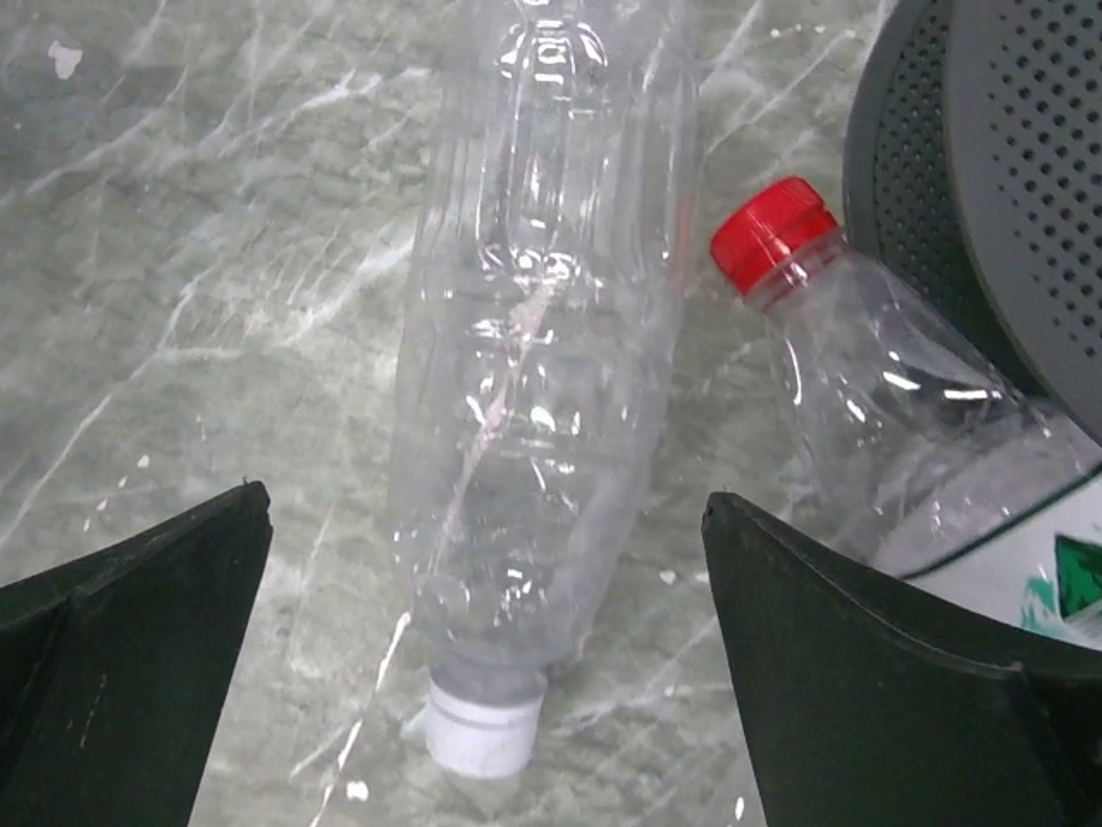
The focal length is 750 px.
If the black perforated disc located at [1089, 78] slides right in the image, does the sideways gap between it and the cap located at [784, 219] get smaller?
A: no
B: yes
A: no
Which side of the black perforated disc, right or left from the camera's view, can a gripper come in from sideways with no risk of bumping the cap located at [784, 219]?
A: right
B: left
A: right
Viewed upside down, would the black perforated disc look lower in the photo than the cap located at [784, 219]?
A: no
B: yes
B: yes
